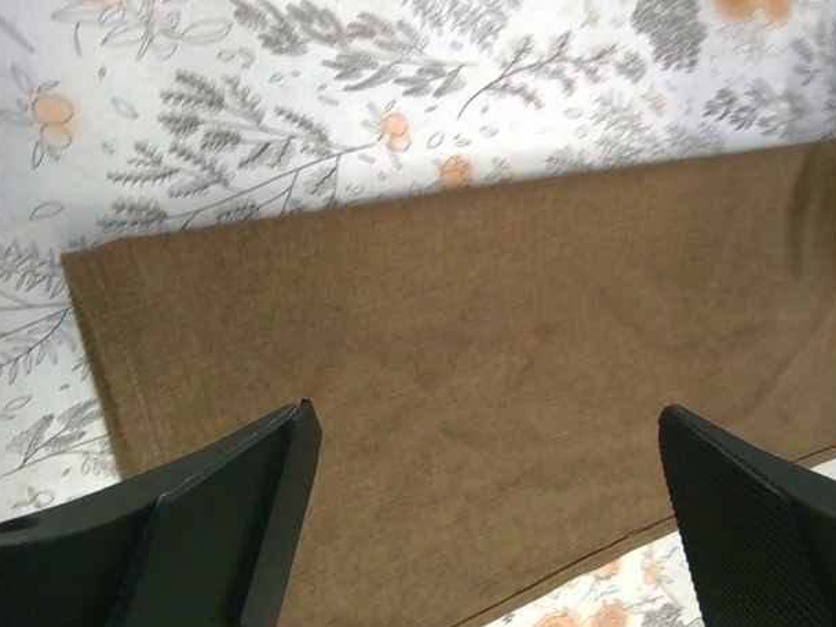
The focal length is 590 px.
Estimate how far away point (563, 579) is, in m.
0.35
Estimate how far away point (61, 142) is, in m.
0.23
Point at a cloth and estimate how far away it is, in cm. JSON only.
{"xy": [492, 320], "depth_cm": 31.9}
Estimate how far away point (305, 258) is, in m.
0.27
